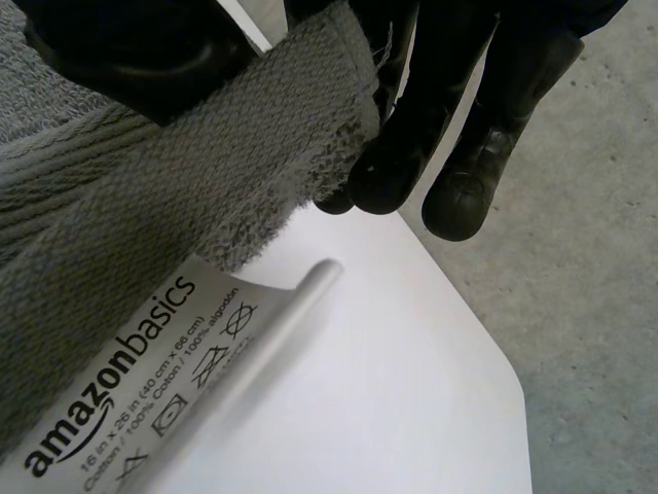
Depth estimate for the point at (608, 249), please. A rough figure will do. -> 50 cm
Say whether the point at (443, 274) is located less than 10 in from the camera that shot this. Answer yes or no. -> No
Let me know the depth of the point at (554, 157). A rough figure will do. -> 50 cm
